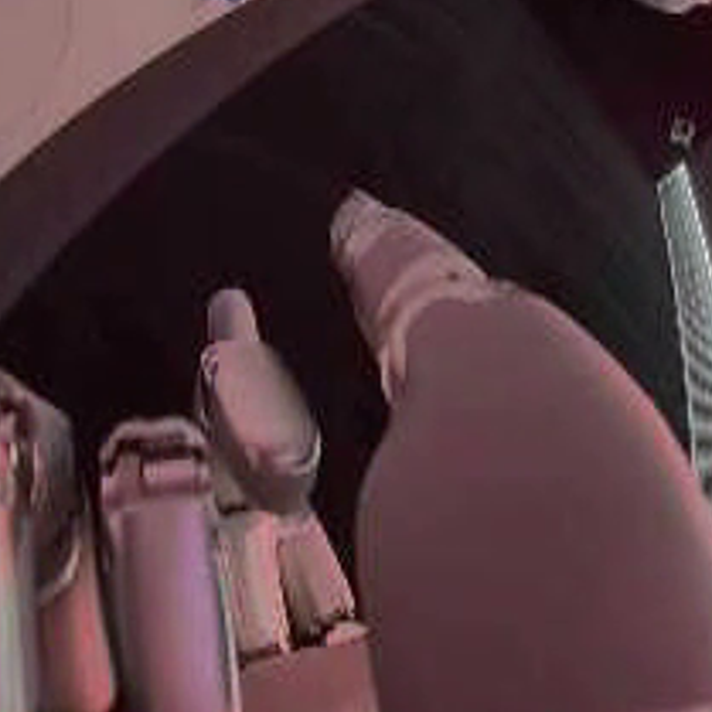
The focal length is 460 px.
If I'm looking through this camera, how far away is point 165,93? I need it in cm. 29.9 cm.
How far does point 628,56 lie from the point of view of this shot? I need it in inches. It's about 87.1 in away.
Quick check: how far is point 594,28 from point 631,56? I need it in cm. Roughly 26.8 cm.
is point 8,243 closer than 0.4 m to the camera yes
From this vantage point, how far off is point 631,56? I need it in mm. 2209 mm, roughly.
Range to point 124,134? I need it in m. Around 0.281 m.
